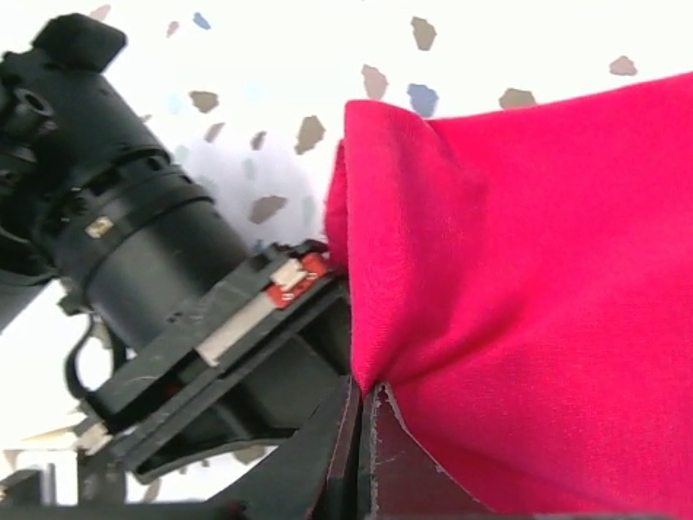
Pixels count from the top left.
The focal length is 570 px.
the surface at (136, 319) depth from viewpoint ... 7.6 inches
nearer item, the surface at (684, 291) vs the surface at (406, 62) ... the surface at (684, 291)
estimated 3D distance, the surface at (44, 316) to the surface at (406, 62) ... 9.4 inches
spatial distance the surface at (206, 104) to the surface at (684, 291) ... 9.5 inches
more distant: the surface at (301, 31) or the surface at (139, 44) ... the surface at (139, 44)
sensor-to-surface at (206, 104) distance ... 12.1 inches
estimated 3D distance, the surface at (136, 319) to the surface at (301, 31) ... 6.7 inches
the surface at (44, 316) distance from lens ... 13.0 inches
